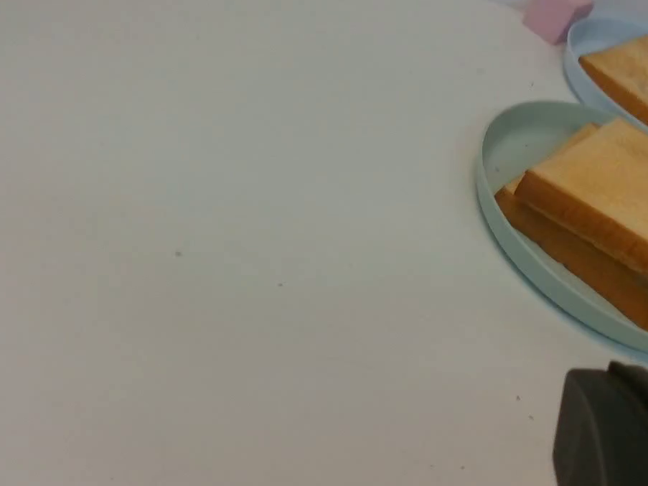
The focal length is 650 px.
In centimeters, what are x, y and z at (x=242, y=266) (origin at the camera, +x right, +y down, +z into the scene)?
(-3.4, 1.0, 27.2)

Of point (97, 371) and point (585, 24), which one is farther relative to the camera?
point (585, 24)

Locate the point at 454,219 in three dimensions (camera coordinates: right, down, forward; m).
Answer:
(0.068, -0.012, 0.334)

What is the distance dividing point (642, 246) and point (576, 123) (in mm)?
145

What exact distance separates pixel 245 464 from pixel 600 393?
0.140 m

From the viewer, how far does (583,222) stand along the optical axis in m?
0.297

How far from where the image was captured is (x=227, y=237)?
0.922 feet

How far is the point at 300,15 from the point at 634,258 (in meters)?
0.272

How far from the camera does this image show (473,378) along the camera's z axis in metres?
0.265

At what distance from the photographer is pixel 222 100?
350 millimetres

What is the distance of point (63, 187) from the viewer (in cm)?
27.6

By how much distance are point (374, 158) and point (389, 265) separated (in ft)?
0.258

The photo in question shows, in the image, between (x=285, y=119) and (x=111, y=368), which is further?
(x=285, y=119)

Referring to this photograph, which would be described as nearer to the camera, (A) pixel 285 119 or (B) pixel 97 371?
(B) pixel 97 371

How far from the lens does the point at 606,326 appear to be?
29.1 centimetres

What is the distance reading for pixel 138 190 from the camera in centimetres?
28.7

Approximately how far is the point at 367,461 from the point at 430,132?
221mm

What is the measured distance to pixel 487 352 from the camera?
27.7 cm

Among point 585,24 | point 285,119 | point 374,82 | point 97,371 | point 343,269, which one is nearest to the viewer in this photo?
point 97,371

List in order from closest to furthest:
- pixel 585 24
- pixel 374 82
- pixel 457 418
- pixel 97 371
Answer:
pixel 97 371 → pixel 457 418 → pixel 374 82 → pixel 585 24

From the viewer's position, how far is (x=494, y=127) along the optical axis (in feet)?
1.213

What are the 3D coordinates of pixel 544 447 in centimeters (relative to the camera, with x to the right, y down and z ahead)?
(8.6, 8.0, 25.0)
